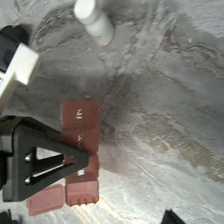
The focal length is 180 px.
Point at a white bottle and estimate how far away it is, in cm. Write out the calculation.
Location: (94, 19)
Edges: (84, 26), (104, 13)
Apparent span = sqrt((104 - 84)^2 + (26 - 13)^2) = 24 px
Physical span ≈ 3.3 cm
Depth = focal length * physical span / apparent span = 180 * 3.3 / 24 = 24.8 cm
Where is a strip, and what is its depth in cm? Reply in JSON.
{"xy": [80, 115], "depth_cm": 19.1}
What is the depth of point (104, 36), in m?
0.272
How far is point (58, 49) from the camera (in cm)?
33.8
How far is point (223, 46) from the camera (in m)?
0.220
